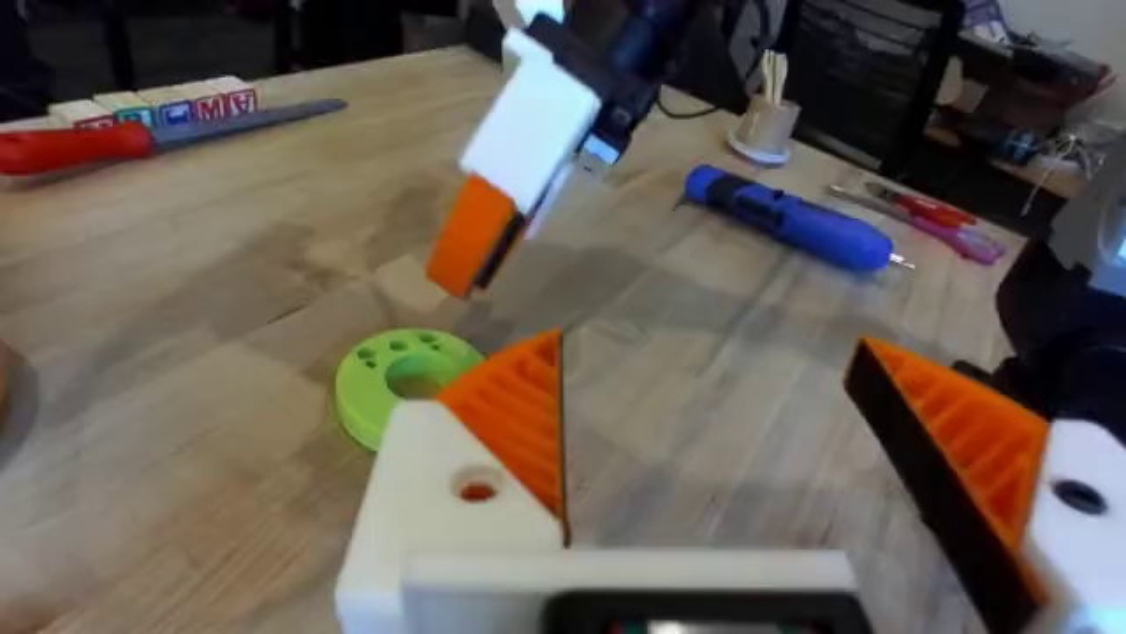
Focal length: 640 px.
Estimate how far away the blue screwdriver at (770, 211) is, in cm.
66.4
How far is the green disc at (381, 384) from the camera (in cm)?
38.7
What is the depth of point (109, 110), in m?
0.502
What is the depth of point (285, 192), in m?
0.512
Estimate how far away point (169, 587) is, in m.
0.264
